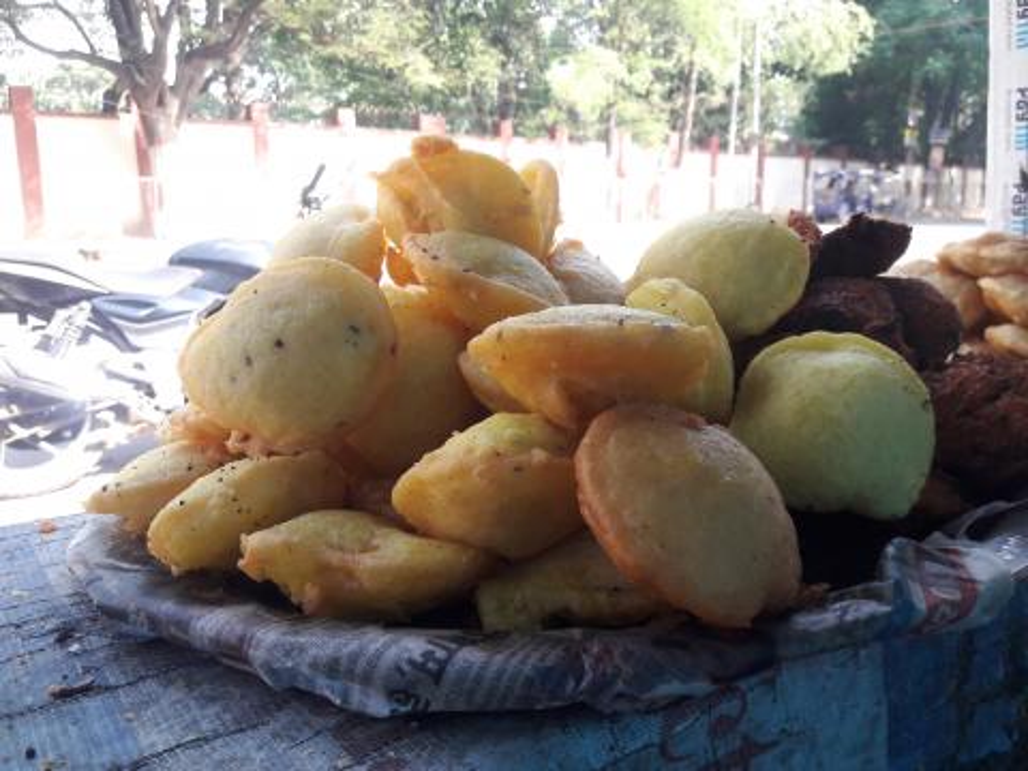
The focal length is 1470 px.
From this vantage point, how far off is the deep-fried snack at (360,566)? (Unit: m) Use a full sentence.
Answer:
In camera coordinates, the deep-fried snack at (360,566) has a depth of 0.424 m.
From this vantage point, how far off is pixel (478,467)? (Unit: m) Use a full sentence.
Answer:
In camera coordinates, pixel (478,467) has a depth of 0.422 m.
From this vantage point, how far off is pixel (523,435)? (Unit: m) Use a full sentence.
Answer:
In camera coordinates, pixel (523,435) has a depth of 0.425 m.
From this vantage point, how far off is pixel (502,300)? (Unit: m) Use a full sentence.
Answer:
In camera coordinates, pixel (502,300) has a depth of 0.431 m.
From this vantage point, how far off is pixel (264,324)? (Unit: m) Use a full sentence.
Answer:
In camera coordinates, pixel (264,324) has a depth of 0.428 m.
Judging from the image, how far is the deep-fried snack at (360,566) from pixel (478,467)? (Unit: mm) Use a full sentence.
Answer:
The deep-fried snack at (360,566) and pixel (478,467) sit about 44 mm from each other.
